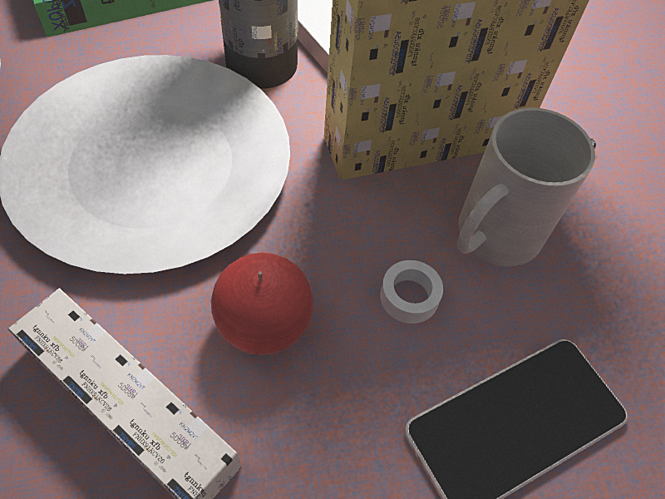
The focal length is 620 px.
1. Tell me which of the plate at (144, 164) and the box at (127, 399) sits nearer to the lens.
The box is nearer the lens.
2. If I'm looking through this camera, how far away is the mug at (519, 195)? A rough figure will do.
47 centimeters.
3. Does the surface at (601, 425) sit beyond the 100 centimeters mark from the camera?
no
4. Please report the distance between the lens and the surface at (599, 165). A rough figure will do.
Close to 61 centimeters.
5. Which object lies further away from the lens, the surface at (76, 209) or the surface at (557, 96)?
The surface at (557, 96) is the farther one.
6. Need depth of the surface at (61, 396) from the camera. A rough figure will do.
Maybe 46 centimeters.
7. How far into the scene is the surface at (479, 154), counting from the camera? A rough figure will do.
The depth is 61 centimeters.
